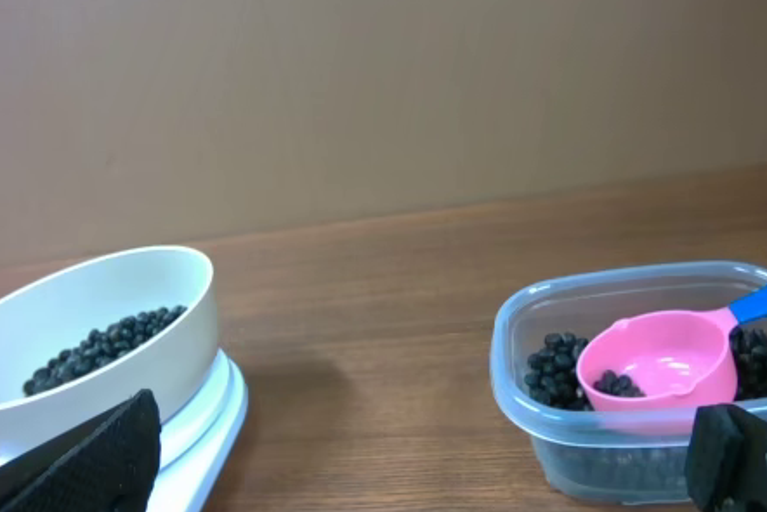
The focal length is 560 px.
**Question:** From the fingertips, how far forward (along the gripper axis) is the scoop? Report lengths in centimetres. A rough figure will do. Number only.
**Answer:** 17

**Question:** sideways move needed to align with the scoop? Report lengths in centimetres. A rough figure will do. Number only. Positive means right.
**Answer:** +12

